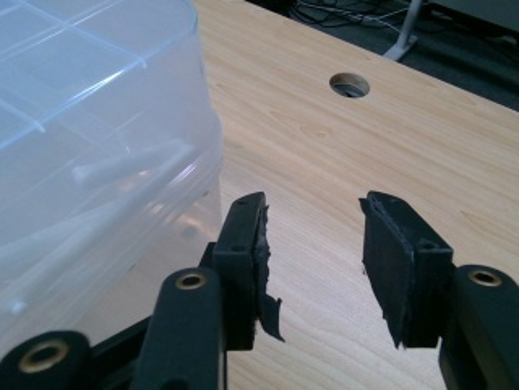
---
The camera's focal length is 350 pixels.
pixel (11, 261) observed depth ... 14 cm
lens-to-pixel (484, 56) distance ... 163 cm
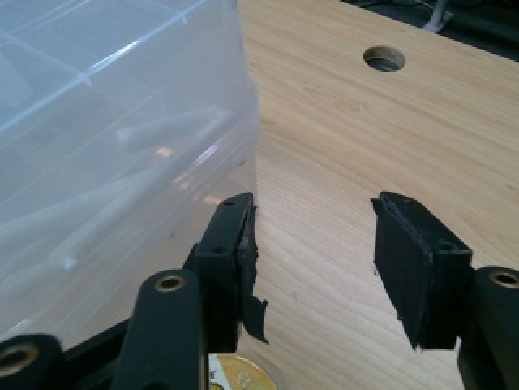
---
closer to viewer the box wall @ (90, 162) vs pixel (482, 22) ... the box wall @ (90, 162)
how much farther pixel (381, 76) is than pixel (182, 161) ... 21 cm
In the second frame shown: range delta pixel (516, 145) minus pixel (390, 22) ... -12 cm
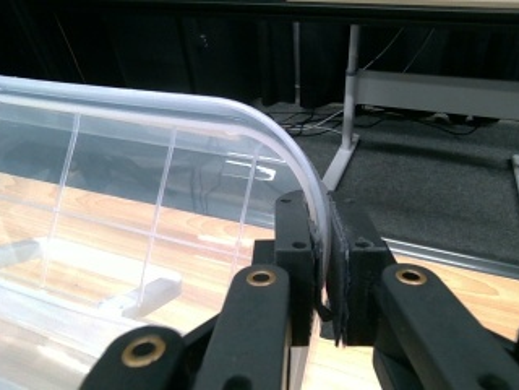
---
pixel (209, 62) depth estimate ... 153 cm
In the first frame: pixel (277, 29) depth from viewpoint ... 49 cm
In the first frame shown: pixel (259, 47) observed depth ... 46 cm
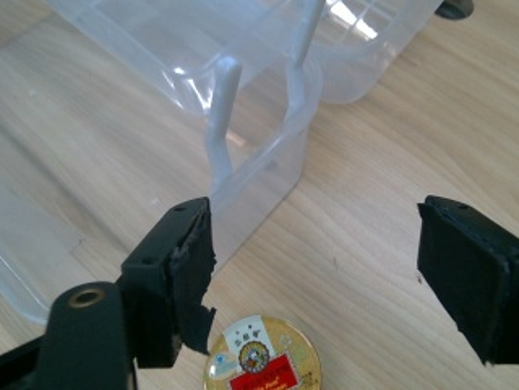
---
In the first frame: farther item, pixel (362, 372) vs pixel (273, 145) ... pixel (273, 145)
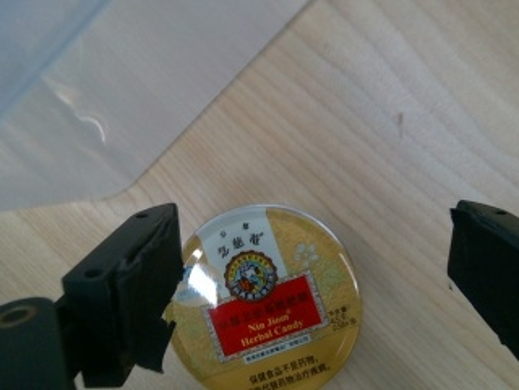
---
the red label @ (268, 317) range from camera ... 12 cm
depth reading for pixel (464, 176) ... 14 cm
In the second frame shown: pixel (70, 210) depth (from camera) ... 14 cm
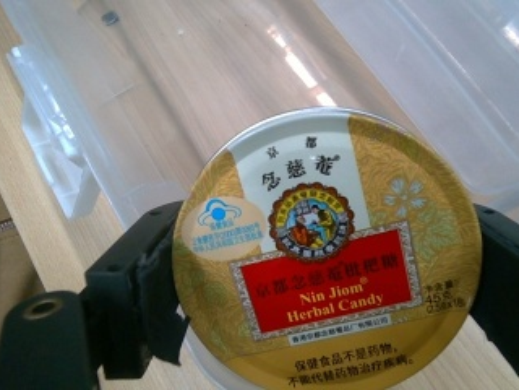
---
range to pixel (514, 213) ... 22 cm
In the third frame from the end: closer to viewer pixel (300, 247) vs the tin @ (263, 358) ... the tin @ (263, 358)
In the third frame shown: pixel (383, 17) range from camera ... 82 cm
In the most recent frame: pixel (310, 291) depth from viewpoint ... 7 cm
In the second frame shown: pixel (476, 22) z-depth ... 157 cm
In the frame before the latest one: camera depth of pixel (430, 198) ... 14 cm
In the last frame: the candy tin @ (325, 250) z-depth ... 7 cm
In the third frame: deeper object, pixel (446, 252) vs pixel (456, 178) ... pixel (456, 178)
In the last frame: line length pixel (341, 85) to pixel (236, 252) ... 22 cm
